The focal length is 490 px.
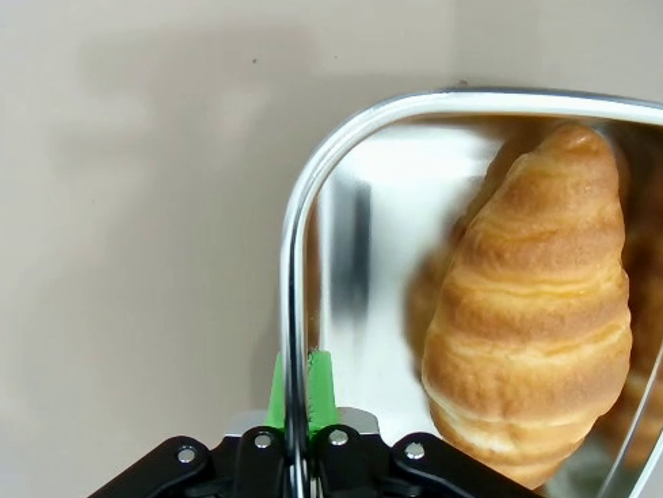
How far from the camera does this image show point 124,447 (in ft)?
0.63

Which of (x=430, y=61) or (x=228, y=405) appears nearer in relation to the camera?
(x=430, y=61)

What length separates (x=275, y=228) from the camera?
0.17 meters

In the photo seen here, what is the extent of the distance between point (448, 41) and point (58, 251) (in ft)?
0.53

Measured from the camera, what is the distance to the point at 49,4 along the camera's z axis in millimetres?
145

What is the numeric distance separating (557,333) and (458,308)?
31mm

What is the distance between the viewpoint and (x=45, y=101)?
0.506 ft

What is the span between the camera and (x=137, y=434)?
19.1 cm

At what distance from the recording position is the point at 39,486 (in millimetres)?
198

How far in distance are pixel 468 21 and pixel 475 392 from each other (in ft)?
0.41

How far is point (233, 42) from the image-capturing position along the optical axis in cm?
15.4

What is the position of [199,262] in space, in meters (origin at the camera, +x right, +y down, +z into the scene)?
(-0.047, 0.005, 0.173)

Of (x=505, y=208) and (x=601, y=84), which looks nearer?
(x=505, y=208)

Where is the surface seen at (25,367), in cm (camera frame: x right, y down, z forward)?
(-13.3, 5.1, 18.1)

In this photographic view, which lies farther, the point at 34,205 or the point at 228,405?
the point at 228,405

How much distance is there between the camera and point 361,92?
0.16 meters

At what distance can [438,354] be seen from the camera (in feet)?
0.48

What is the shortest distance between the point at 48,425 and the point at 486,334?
7.47 inches

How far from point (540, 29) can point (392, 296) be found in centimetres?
11.2

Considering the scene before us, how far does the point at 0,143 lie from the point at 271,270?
0.12m

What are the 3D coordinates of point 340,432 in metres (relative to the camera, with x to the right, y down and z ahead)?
(0.002, 0.043, 0.110)
